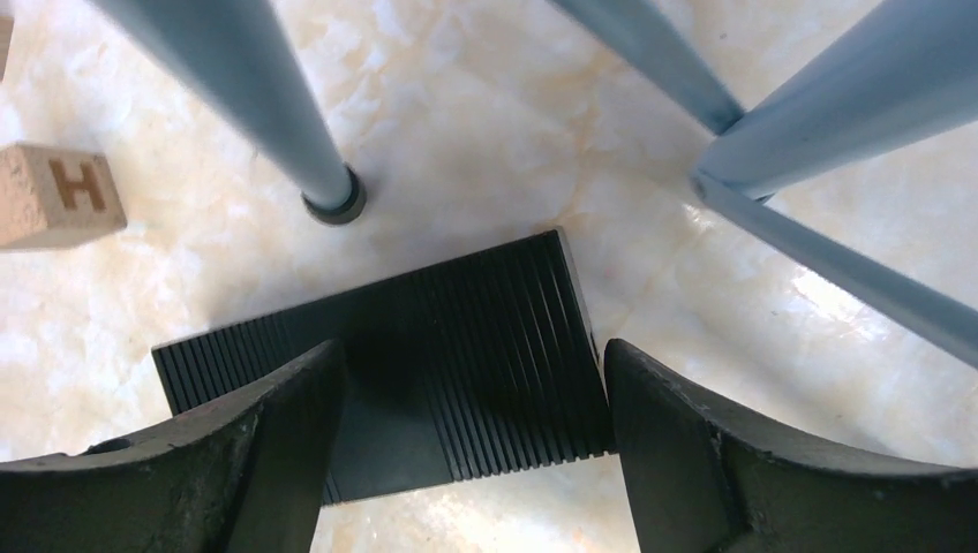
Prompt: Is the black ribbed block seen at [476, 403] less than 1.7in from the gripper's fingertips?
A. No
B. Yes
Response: B. Yes

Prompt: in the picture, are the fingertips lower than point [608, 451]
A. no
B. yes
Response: A. no

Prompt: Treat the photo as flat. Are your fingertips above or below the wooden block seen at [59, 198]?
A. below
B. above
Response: A. below

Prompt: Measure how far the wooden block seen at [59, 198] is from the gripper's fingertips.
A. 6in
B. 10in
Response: A. 6in

